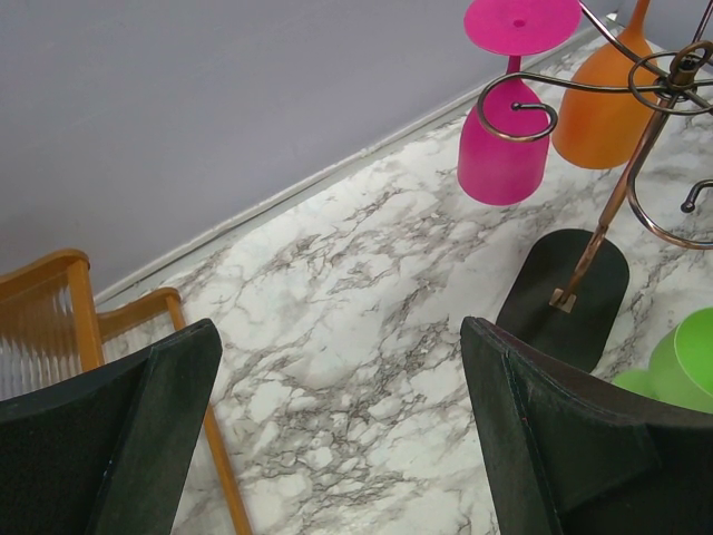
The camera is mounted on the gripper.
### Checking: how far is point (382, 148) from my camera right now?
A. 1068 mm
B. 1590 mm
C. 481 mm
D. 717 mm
D.

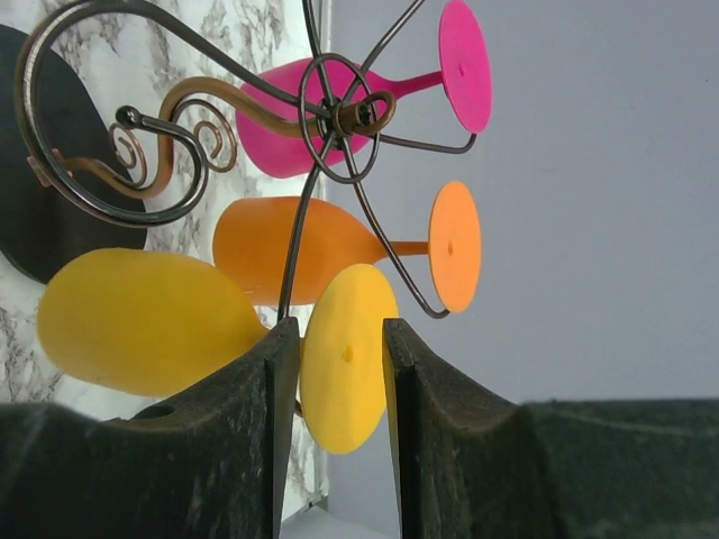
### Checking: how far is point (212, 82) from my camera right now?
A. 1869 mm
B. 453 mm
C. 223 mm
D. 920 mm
C.

